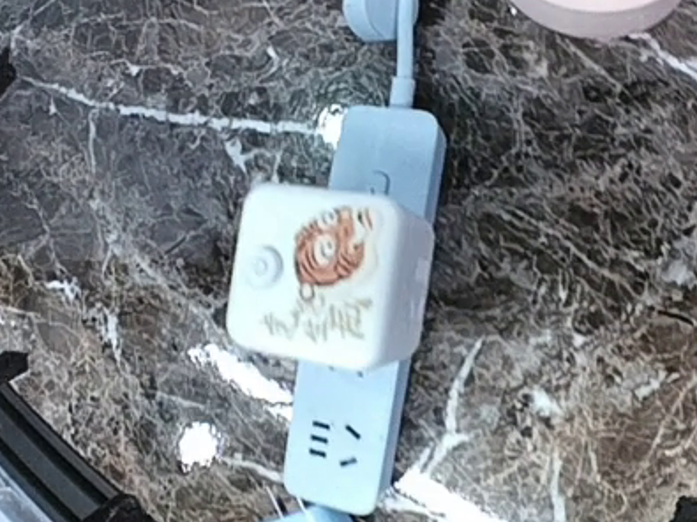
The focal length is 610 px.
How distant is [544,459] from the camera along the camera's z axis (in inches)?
9.61

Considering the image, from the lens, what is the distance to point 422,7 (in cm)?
27.6

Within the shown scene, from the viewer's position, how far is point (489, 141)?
0.26 meters

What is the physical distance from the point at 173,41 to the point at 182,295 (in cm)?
14.5

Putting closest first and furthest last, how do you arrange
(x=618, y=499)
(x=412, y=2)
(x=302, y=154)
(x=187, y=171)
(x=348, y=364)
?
(x=348, y=364) → (x=618, y=499) → (x=412, y=2) → (x=302, y=154) → (x=187, y=171)

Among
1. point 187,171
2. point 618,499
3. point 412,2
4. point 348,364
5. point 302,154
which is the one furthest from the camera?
point 187,171

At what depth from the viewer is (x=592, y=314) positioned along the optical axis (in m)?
0.24

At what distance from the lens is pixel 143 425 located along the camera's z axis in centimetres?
31.5

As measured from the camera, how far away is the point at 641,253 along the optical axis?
23.6 cm

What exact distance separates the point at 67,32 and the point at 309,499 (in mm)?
327

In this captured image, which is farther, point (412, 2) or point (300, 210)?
point (412, 2)

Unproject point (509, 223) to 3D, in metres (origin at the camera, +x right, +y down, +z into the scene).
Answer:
(0.070, -0.016, 0.256)

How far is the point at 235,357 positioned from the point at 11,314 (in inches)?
6.99

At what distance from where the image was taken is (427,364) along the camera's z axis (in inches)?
10.41

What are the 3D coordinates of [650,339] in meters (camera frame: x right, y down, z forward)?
(0.127, 0.034, 0.232)

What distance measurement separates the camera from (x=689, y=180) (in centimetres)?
23.0

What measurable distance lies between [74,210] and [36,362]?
3.91 inches

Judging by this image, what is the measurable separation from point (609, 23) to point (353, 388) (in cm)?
19.0

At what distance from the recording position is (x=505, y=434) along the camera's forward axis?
0.25 meters

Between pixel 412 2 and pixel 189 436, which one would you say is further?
pixel 189 436

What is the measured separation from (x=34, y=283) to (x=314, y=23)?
0.23 m

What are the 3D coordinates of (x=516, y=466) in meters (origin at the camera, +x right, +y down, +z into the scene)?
(0.072, 0.091, 0.248)

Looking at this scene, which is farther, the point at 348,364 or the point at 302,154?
the point at 302,154
